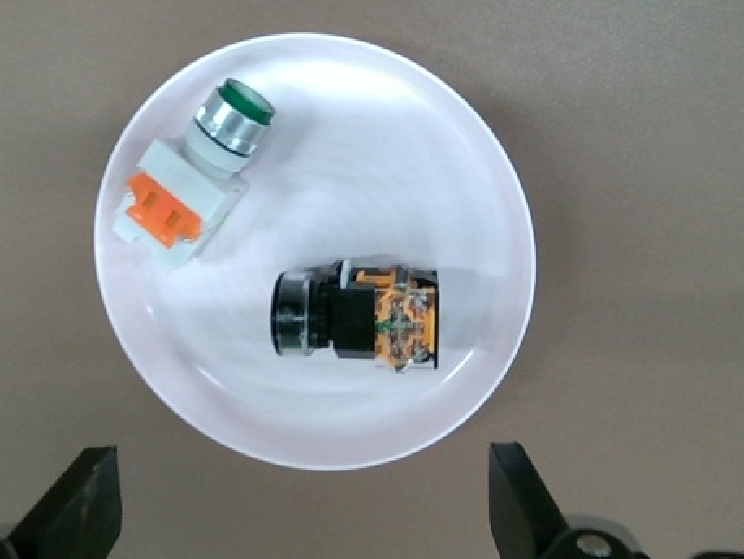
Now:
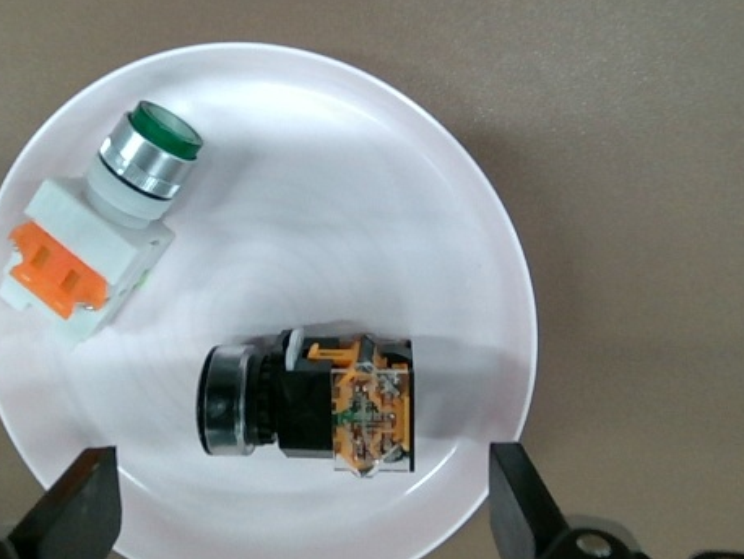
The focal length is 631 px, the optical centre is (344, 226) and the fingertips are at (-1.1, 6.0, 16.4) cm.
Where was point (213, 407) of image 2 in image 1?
[283, 316]
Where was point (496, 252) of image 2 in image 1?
[506, 203]
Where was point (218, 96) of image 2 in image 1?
[287, 74]
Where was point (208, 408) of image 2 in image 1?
[280, 318]
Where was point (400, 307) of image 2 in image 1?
[428, 245]
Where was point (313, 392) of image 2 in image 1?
[361, 306]
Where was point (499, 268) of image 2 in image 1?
[508, 216]
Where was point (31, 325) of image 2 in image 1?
[136, 255]
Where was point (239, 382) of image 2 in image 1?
[303, 299]
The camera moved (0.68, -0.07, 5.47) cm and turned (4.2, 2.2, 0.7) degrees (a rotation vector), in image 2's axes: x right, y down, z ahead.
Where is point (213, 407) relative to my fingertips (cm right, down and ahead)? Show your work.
Same point in image 1: (283, 316)
Lens distortion: small
Corrected for the turn = (283, 316) rotated by (-4.2, -2.2, -0.7) degrees = (259, 365)
Disparity in x = 259 - 213 = 46 px
Pixels from centre = 259 - 344 = -85 px
Depth = (focal length · move right - pixels from centre · move ahead) / disparity = (631 · 0.68 - (-85) · 5.47) / 46 = (429.08 - (-464.95)) / 46 = 894.03 / 46 = 19.4 cm
Right of the camera = (x - centre x) · depth / focal length = (213 - 344) · 19.4 / 631 = -4.0 cm
Down from the camera = (y - centre y) · depth / focal length = (407 - 226) · 19.4 / 631 = 5.6 cm
From the fingertips = (right, down, depth) - fingertips = (-4.0, 5.6, 19.4) - (-1.1, 6.0, 16.4) = (-2.9, -0.4, 3.0) cm
Would closing now pinch that exact spot? no
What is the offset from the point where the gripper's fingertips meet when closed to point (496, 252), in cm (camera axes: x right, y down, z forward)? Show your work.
Same point in image 1: (506, 203)
Lens distortion: small
Corrected for the turn = (506, 203) rotated by (-4.2, -2.2, -0.7) degrees = (480, 247)
Disparity in x = 480 - 496 = -16 px
Pixels from centre = 480 - 344 = 136 px
Depth = (focal length · move right - pixels from centre · move ahead) / disparity = (631 · 0.68 - 136 · 5.47) / (-16) = (429.08 - 743.92) / (-16) = -314.84 / (-16) = 19.7 cm
Right of the camera = (x - centre x) · depth / focal length = (496 - 344) · 19.7 / 631 = 4.7 cm
Down from the camera = (y - centre y) · depth / focal length = (252 - 226) · 19.7 / 631 = 0.8 cm
From the fingertips = (right, down, depth) - fingertips = (4.7, 0.8, 19.7) - (-1.1, 6.0, 16.4) = (5.8, -5.2, 3.3) cm
Would closing now pinch that exact spot? no
